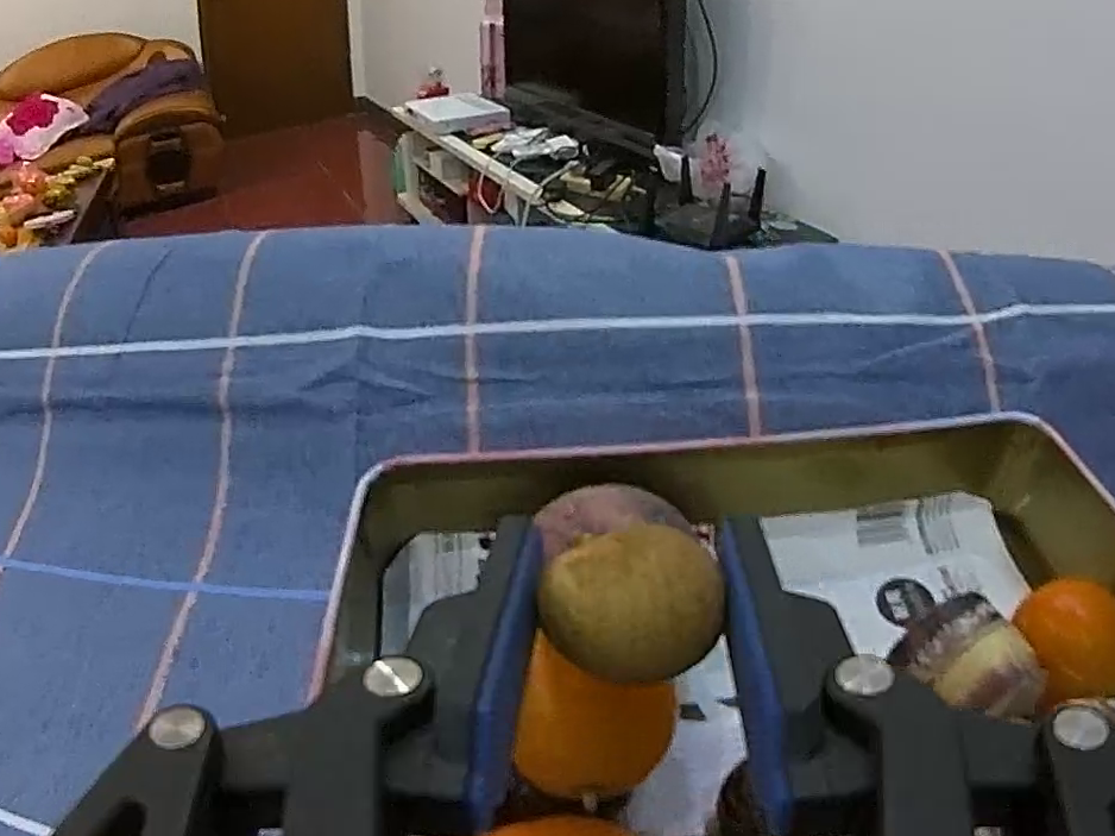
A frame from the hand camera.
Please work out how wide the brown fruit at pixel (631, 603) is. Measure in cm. 2.8 cm
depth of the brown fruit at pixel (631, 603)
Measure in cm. 10.1 cm
